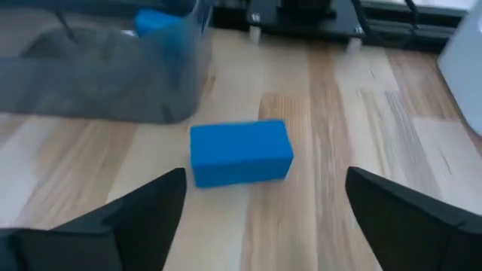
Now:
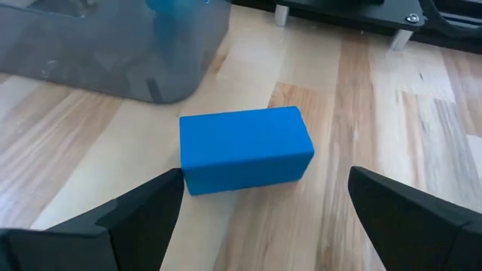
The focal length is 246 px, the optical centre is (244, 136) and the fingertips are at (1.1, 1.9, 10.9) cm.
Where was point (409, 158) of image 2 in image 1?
[372, 140]
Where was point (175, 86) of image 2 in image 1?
[180, 107]
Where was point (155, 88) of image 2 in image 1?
[167, 111]
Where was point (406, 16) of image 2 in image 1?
[353, 27]
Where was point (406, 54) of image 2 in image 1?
[359, 56]
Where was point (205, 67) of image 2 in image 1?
[201, 89]
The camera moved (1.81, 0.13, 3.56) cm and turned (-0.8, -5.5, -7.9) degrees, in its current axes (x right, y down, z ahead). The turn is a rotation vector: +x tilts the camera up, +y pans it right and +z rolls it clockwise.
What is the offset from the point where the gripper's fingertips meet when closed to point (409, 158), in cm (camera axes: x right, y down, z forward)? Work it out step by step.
Match in image 1: (372, 140)
Lens distortion: small
Corrected for the turn = (372, 140) rotated by (0.8, 5.5, 7.9) degrees = (402, 157)
Shift in x = 402 - 409 = -7 px, too small to triangulate
Estimated depth ~ 14.7 cm
Right of the camera = (x - centre x) * depth / focal length = (409 - 244) * 14.7 / 246 = 9.9 cm
Down from the camera = (y - centre y) * depth / focal length = (158 - 136) * 14.7 / 246 = 1.3 cm
From the fingertips = (right, down, depth) - fingertips = (9.9, 1.3, 14.7) - (1.1, 1.9, 10.9) = (8.8, -0.6, 3.8) cm
Between the fingers? no
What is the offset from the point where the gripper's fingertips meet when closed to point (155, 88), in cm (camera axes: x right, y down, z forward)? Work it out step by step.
Match in image 1: (167, 111)
Lens distortion: small
Corrected for the turn = (167, 111) rotated by (0.8, 5.5, 7.9) degrees = (196, 100)
Shift in x = 196 - 155 = 41 px
Pixels from centre = 196 - 244 = -48 px
Depth = (focal length * move right - pixels from centre * move ahead) / shift = (246 * 1.81 - (-48) * 3.56) / 41 = (445.26 - (-170.88)) / 41 = 616.14 / 41 = 15.0 cm
Right of the camera = (x - centre x) * depth / focal length = (155 - 244) * 15.0 / 246 = -5.4 cm
Down from the camera = (y - centre y) * depth / focal length = (88 - 136) * 15.0 / 246 = -2.9 cm
From the fingertips = (right, down, depth) - fingertips = (-5.4, -2.9, 15.0) - (1.1, 1.9, 10.9) = (-6.5, -4.8, 4.1) cm
Between the fingers? no
